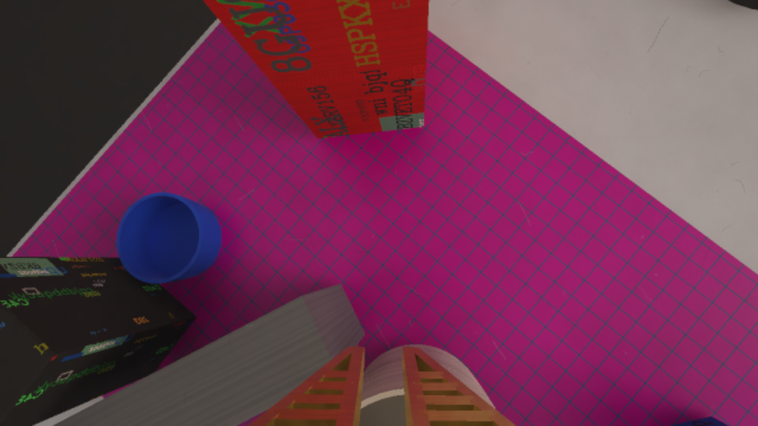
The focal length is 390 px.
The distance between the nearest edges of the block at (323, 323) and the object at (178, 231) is 1.5 in.
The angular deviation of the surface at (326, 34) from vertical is 0°.
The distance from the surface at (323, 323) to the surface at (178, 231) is 4.6 in.
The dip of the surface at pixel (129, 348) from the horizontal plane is 90°.
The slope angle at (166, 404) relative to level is 0°.
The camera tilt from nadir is 9°.
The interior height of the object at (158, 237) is 0.7 in.
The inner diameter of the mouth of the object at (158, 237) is 1.6 in.
